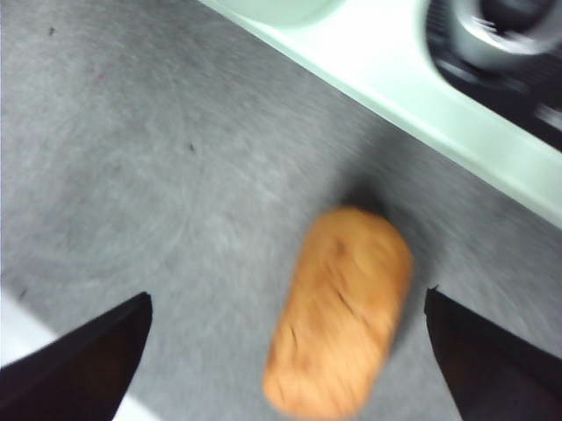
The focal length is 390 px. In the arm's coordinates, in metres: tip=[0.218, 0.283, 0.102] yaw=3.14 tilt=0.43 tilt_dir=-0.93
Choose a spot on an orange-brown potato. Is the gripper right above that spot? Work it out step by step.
Orange-brown potato: at (338, 319)
Going straight down, the gripper lands at: (315, 279)
Error right in the picture ≈ 0.010 m
Error up in the picture ≈ -0.015 m
Picture right, in the arm's axes = (cos(yaw), sin(yaw)) = (cos(3.14), sin(3.14)) = (-1.000, 0.002)
Picture up, in the arm's axes = (-sin(yaw), cos(yaw)) = (-0.002, -1.000)
Move = error right * picture right + error up * picture up = 0.010 * (-1.000, 0.002) + (-0.015) * (-0.002, -1.000) = (-0.010, 0.015) m
Target = tip + move = (0.218, 0.283) + (-0.010, 0.015) = (0.208, 0.298) m
Length of the move = sqrt((-0.010)^2 + 0.015^2) = 0.018 m
Lined up (within 0.02 m)? 0.018 < 0.02, so yes
